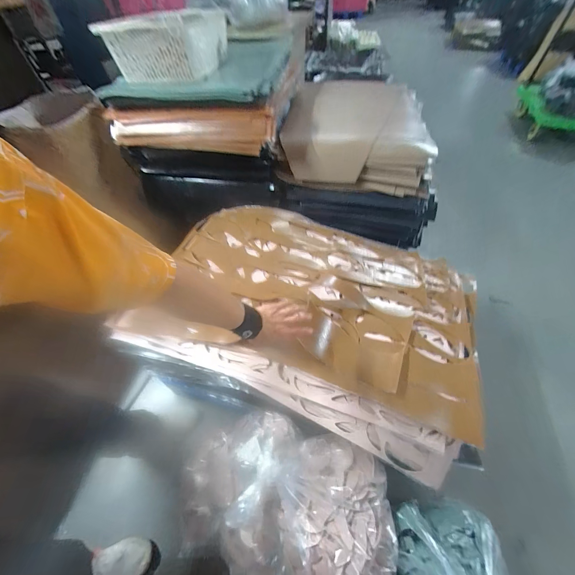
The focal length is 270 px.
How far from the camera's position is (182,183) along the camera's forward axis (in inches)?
46.98

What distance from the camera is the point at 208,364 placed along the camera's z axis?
0.68 m

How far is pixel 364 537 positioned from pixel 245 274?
710mm

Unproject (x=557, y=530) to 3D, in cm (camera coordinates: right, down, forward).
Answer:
(83.2, 74.9, 82.0)

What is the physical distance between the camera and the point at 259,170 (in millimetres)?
1072

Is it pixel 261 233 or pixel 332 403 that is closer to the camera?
pixel 332 403

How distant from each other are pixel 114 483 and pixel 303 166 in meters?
1.31

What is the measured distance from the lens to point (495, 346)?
114.8 centimetres

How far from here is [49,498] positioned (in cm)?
73.4

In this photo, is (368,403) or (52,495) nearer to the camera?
(368,403)

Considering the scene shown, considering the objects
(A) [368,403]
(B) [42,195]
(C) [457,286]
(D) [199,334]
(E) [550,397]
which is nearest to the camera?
(B) [42,195]

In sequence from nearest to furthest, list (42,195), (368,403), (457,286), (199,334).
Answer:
(42,195)
(368,403)
(199,334)
(457,286)

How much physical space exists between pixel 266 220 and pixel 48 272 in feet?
2.76

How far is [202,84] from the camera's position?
93.7 centimetres

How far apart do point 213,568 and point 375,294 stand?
84.5 centimetres

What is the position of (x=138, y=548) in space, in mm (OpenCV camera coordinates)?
(-394, 688, 702)

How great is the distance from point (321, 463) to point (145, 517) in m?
0.55

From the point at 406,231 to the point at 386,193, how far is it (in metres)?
0.19

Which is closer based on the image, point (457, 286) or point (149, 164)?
point (457, 286)

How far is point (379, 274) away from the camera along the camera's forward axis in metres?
0.84

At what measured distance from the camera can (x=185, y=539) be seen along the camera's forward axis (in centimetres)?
71.3

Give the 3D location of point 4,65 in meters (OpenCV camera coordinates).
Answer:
(-1.205, -0.943, 1.132)

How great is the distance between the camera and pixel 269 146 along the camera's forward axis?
0.97m
